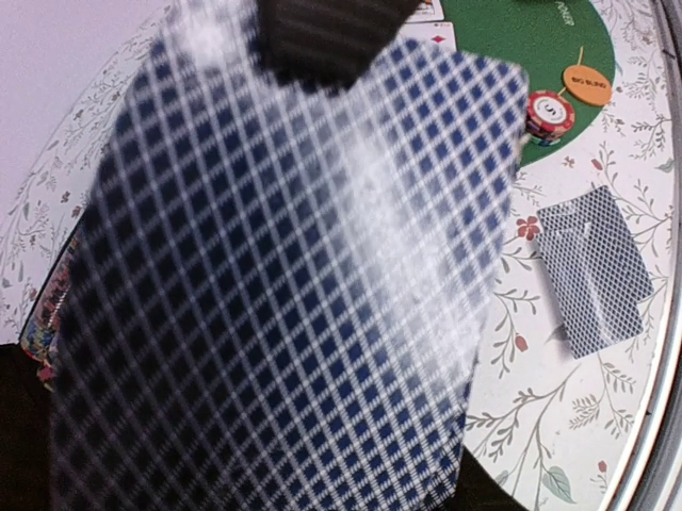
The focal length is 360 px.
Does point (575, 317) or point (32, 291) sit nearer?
point (575, 317)

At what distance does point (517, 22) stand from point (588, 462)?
1.257 ft

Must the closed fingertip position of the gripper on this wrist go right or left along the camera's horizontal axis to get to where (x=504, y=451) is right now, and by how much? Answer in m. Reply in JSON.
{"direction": "right", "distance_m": 0.099}

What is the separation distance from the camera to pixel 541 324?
200 millimetres

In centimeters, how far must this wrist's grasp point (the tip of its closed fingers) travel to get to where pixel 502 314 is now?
15.3

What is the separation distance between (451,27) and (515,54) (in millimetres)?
68

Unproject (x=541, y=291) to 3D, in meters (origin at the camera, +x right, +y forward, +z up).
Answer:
(0.130, 0.206, -0.026)

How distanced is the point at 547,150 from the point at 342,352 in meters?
0.258

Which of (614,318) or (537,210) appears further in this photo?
(537,210)

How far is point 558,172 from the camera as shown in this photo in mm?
229

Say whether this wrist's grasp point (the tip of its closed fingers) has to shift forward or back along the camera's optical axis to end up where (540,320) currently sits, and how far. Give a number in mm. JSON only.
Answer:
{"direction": "forward", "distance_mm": 107}

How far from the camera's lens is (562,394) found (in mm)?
182

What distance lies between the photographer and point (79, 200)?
32.5 cm

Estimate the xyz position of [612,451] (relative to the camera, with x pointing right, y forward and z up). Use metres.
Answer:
(0.174, 0.160, -0.128)

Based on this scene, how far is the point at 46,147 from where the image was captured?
1.273ft

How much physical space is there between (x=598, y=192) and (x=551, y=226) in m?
0.049

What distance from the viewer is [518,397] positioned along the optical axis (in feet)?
0.618

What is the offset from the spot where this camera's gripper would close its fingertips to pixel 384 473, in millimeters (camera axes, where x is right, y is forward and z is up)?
(8, -39, 13)

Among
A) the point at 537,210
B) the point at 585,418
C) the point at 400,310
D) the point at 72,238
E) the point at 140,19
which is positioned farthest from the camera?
the point at 140,19

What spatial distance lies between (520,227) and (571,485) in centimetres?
17.5

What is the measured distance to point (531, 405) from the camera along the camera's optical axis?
0.185 meters

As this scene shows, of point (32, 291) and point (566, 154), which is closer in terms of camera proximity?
point (566, 154)

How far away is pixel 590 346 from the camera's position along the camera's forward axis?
18.4 cm

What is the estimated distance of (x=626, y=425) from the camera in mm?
163

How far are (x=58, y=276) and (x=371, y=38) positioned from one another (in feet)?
1.015

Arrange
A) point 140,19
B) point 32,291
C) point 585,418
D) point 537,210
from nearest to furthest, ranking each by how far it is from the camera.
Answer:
point 585,418, point 537,210, point 32,291, point 140,19

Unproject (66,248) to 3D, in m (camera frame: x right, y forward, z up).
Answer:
(-0.228, 0.247, 0.002)
